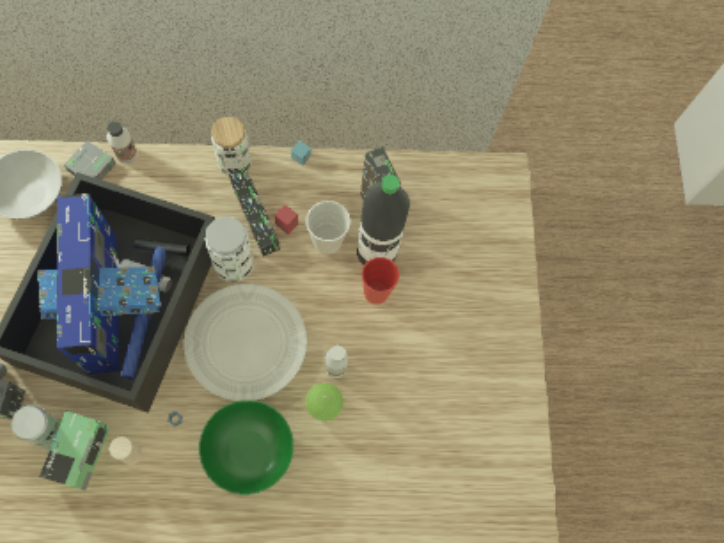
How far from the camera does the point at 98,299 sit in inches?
53.79

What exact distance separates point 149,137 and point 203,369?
90.9 cm

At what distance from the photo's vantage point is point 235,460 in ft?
4.634

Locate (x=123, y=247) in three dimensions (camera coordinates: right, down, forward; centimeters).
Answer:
(-51.4, -5.1, 156.8)

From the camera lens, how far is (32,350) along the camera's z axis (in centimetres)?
147.1

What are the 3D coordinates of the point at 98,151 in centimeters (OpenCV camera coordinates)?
(-58.3, -26.3, 162.4)

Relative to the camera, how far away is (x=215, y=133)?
1538 millimetres

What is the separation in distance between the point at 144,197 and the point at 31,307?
1.035ft

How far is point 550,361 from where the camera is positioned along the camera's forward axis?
7.158 feet

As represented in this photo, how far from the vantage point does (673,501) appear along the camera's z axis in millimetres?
2048

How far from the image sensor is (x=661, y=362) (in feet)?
7.220

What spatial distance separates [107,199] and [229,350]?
414 millimetres

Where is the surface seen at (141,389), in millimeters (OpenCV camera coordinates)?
(-415, 222, 1349)

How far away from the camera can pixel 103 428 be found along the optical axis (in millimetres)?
1389

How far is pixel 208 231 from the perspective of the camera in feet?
4.689

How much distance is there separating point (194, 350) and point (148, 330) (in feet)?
0.359
